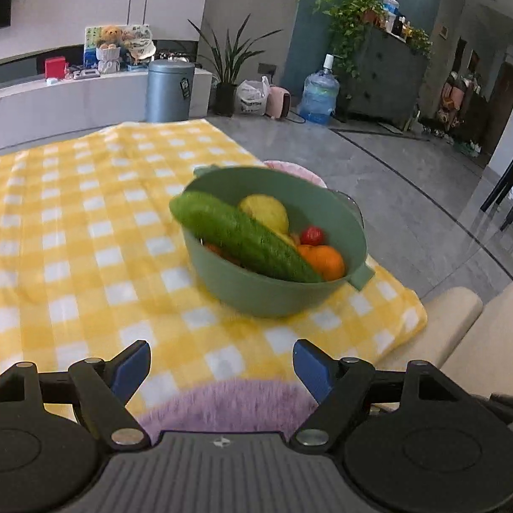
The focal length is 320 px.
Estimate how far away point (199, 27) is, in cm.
157.6
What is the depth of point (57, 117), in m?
1.37
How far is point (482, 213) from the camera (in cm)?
175.2
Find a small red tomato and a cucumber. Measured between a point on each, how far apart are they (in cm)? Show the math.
Small red tomato: at (312, 235), depth ~ 35.6 cm
Cucumber: at (211, 220), depth ~ 24.3 cm
Offset across the image ~ 11.3 cm
Depth offset = 35.6 - 24.3 = 11.3 cm
Distance = sqrt(offset across the image**2 + depth offset**2) = sqrt(11.3**2 + 11.3**2) = 16.0 cm
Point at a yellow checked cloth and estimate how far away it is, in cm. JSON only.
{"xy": [50, 256], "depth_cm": 32.5}
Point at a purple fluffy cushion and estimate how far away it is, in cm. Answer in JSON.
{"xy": [235, 404], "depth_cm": 16.1}
